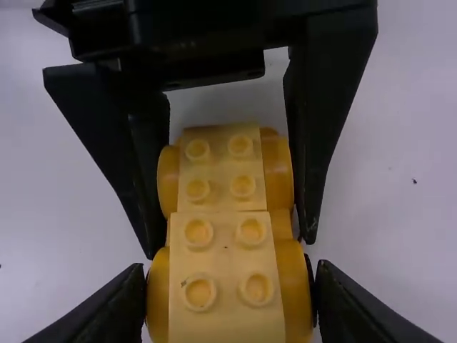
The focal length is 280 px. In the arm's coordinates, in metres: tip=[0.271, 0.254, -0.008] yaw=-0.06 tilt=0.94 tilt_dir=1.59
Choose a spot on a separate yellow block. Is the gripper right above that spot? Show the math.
Separate yellow block: pixel (221, 164)
Spot straight below the gripper: (231, 277)
Error right in the image ≈ -0.002 m
Error up in the image ≈ 0.039 m
Image right, in the arm's axes = (cos(yaw), sin(yaw)) = (cos(-0.06), sin(-0.06)) = (0.998, -0.060)
Image up, in the arm's axes = (-sin(yaw), cos(yaw)) = (0.060, 0.998)
Move = error right × image right + error up × image up = -0.002 × (0.998, -0.060) + 0.039 × (0.060, 0.998) = (0.000, 0.039) m
New position = tip + move = (0.271, 0.254) + (0.000, 0.039) = (0.271, 0.293) m
Distance to move = √(0.000² + 0.039²) = 0.039 m
Lined up (within 0.02 m)? 0.039 ≥ 0.02, so no
